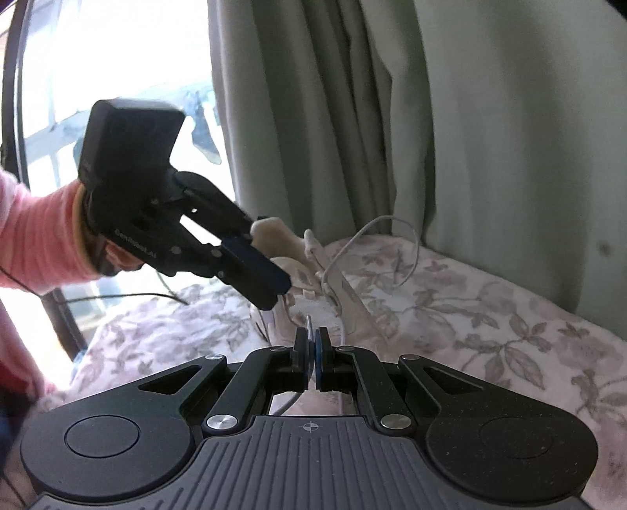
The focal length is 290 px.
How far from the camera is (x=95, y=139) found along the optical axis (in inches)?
5.63

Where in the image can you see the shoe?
[309, 283]

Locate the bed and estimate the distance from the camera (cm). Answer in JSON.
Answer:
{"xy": [490, 314], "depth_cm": 32.6}

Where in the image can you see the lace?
[308,325]

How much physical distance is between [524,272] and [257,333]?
35.9 centimetres

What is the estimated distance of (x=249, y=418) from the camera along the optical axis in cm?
5.9

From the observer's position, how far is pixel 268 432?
0.053 meters

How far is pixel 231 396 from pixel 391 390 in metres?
0.040

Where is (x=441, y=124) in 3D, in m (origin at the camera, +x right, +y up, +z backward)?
(0.174, 0.190, -0.334)

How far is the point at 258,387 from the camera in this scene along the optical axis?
7.1cm

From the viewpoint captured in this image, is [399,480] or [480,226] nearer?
[399,480]

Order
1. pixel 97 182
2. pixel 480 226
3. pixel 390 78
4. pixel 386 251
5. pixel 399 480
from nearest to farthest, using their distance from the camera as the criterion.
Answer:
pixel 399 480
pixel 97 182
pixel 480 226
pixel 390 78
pixel 386 251

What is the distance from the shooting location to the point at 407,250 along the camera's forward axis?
517 millimetres

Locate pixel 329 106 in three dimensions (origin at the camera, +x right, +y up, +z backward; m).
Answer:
(0.033, 0.297, -0.488)

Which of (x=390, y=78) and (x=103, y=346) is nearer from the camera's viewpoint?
(x=103, y=346)

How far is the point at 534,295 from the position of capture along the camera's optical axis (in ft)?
0.981

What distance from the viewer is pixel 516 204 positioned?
0.282 m

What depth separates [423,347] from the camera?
0.301 m

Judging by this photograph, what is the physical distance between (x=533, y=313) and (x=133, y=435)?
41.4cm

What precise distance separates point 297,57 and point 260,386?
1.745 ft
